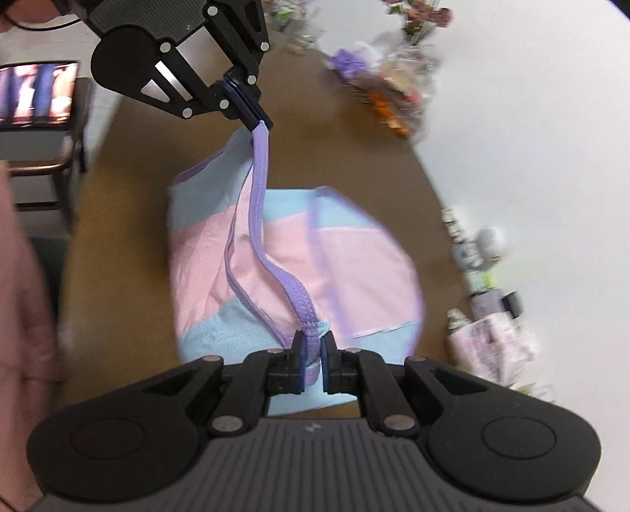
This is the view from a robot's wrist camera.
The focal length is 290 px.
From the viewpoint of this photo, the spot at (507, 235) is 606mm away.
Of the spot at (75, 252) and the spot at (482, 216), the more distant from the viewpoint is the spot at (482, 216).
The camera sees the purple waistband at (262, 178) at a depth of 201mm.
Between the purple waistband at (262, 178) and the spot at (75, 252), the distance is 198mm.
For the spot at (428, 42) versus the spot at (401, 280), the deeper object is the spot at (428, 42).
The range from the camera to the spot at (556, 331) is 475mm.
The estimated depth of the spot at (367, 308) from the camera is 398mm.
